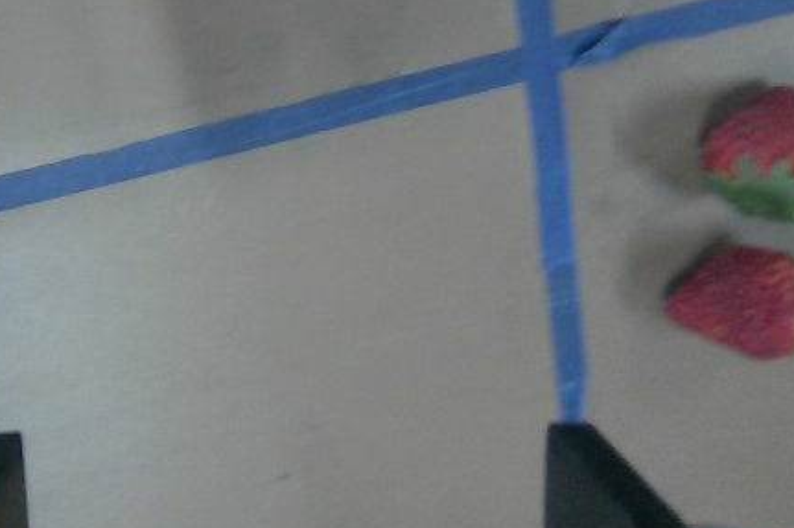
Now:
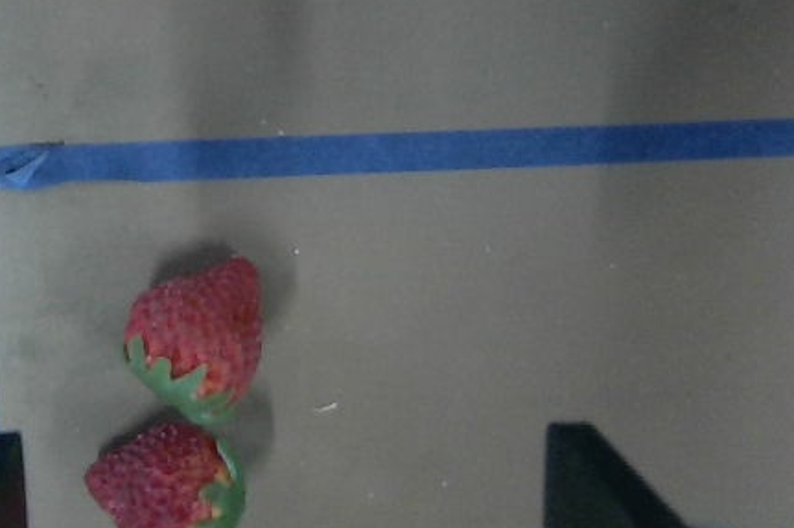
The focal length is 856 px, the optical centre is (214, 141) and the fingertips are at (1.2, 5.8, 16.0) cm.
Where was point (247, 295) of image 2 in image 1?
out of view
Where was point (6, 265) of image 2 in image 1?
[584, 134]
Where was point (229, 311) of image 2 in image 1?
out of view
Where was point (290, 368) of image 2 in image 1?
out of view
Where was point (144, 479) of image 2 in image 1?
[745, 287]
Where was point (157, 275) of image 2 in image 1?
[707, 118]
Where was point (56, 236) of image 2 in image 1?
[624, 99]
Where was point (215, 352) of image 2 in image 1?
out of view
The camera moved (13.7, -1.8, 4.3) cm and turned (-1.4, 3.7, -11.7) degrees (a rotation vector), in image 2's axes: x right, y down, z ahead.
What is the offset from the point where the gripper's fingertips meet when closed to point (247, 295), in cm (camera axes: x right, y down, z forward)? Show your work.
In image 1: out of view, so can't triangulate
Depth ≈ 19.5 cm
Right of the camera = (x − centre x) × depth / focal length = (247 − 214) × 19.5 / 856 = 0.8 cm
Down from the camera = (y − centre y) × depth / focal length = (295 − 141) × 19.5 / 856 = 3.5 cm
From the fingertips = (right, down, depth) − fingertips = (0.8, 3.5, 19.5) − (1.2, 5.8, 16.0) = (-0.4, -2.3, 3.5) cm
Between the fingers? no
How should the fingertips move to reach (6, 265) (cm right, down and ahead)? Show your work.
In image 1: (584, 134)
Lens distortion: small
Corrected for the turn = (584, 134) rotated by (1.4, -3.7, 11.7) degrees = (516, 181)
Shift in x = 516 − 6 = 510 px
Pixels from centre = 516 − 214 = 302 px
Depth = (focal length × move right − pixels from centre × move ahead) / shift = (856 × 13.7 − 302 × 4.3) / 510 = (11727.2 − 1298.6) / 510 = 10428.6 / 510 = 20.4 cm
Right of the camera = (x − centre x) × depth / focal length = (6 − 214) × 20.4 / 856 = -5.0 cm
Down from the camera = (y − centre y) × depth / focal length = (265 − 141) × 20.4 / 856 = 3.0 cm
From the fingertips = (right, down, depth) − fingertips = (-5.0, 3.0, 20.4) − (1.2, 5.8, 16.0) = (-6.2, -2.8, 4.4) cm
Between the fingers? no
